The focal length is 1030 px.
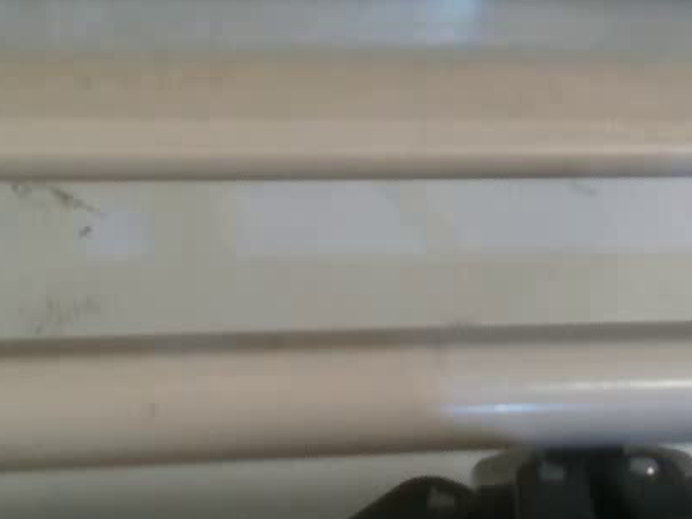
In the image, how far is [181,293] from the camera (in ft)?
0.970

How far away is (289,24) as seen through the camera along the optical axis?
33.4cm

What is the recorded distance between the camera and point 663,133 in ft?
0.444

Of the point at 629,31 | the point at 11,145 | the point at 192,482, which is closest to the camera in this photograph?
the point at 11,145

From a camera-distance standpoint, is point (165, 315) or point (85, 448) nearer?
point (85, 448)

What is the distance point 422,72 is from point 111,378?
0.058 m

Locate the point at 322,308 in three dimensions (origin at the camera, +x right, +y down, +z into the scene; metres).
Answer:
(-0.007, 0.014, 0.299)

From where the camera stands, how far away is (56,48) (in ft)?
1.047

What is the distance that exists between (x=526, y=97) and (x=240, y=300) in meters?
0.172

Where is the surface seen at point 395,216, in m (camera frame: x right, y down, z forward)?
(0.015, -0.013, 0.309)

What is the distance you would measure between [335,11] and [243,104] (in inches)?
8.39

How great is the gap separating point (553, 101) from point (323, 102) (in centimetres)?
3.1

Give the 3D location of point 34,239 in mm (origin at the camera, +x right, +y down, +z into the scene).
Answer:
(-88, -6, 296)

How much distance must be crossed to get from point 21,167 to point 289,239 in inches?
6.96

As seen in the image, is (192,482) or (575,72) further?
(192,482)

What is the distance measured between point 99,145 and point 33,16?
0.213 meters

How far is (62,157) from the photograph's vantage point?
0.127m

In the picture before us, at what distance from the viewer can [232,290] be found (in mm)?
298

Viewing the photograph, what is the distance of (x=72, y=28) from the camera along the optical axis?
32.2cm

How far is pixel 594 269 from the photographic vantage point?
312 mm

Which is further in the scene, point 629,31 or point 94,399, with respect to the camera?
point 629,31

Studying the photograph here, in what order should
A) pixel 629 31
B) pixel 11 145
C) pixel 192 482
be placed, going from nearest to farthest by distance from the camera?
pixel 11 145 < pixel 192 482 < pixel 629 31

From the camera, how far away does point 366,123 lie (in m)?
0.132
